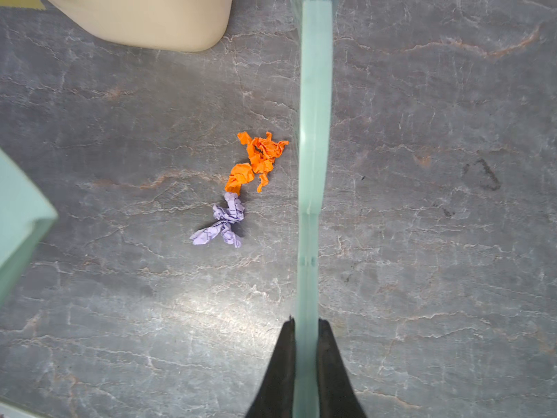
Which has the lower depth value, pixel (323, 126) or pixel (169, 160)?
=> pixel (323, 126)
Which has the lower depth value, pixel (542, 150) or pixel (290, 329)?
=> pixel (290, 329)
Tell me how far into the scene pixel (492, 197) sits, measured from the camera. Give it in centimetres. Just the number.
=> 25.8
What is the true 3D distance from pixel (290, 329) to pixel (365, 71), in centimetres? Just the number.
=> 29.5
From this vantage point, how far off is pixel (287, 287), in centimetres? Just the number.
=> 27.7
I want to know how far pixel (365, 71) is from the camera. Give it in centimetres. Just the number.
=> 27.6
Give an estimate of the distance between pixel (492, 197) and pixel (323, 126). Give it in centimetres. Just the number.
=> 30.8
